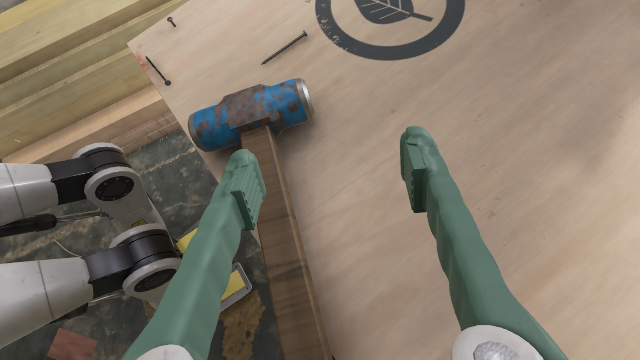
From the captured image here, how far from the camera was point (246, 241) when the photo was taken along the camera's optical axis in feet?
3.391

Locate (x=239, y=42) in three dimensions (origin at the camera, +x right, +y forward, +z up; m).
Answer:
(-0.098, 0.372, 0.168)

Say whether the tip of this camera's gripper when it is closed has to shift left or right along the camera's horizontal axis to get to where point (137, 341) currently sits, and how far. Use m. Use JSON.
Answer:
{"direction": "left", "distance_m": 0.055}

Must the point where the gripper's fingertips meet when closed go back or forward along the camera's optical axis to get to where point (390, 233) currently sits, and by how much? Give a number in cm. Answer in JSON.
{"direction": "forward", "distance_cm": 9.1}

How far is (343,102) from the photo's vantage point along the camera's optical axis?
320 mm

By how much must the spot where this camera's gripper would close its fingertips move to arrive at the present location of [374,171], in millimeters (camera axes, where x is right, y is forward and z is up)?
(46, 112, 0)

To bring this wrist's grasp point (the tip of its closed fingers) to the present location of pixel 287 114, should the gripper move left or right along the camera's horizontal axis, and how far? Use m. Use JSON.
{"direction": "left", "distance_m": 0.036}

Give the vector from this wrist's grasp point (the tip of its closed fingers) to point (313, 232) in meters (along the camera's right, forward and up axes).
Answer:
(-0.011, 0.102, -0.057)

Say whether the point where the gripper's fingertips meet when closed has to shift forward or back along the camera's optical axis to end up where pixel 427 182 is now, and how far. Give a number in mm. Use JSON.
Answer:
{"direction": "back", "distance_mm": 45}

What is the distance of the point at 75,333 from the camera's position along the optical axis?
1.023m

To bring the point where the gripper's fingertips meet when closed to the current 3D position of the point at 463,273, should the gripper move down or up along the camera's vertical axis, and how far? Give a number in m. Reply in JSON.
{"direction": "down", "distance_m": 0.035}

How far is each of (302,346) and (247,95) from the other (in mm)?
220

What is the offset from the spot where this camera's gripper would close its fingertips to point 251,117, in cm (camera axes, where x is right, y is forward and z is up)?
(-6.9, 10.5, 4.9)

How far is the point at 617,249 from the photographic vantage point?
0.773 feet

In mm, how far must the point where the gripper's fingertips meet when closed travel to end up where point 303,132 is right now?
147

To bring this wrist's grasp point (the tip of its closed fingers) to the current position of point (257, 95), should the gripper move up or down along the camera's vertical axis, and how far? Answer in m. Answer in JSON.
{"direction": "up", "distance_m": 0.071}

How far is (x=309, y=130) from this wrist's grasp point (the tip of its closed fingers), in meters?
0.146

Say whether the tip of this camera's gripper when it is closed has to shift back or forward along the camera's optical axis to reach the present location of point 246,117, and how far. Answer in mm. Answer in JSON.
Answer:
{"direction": "forward", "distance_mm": 106}
